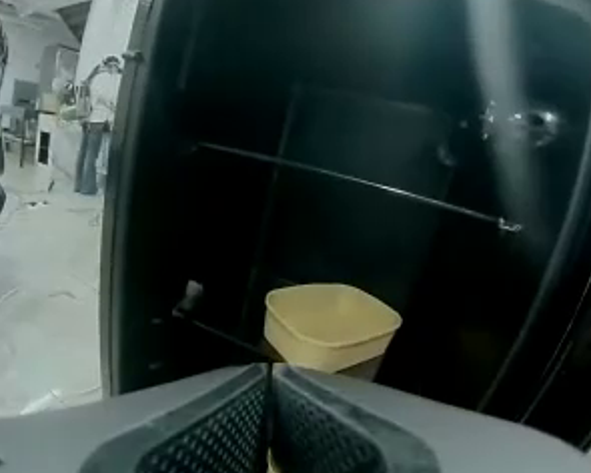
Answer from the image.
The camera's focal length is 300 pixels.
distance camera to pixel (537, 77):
15.8 cm
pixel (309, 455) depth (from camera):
8.9 cm
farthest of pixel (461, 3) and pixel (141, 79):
pixel (141, 79)
